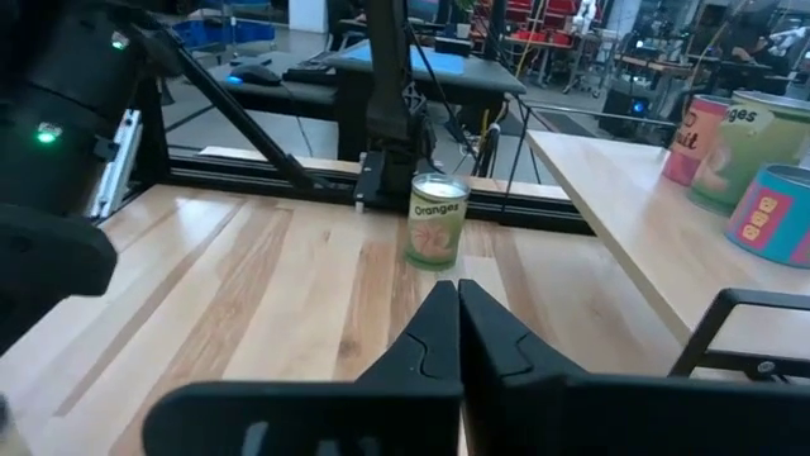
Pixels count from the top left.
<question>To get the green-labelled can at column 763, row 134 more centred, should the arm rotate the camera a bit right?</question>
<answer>yes</answer>
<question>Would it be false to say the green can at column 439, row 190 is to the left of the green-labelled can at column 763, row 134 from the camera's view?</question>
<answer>no</answer>
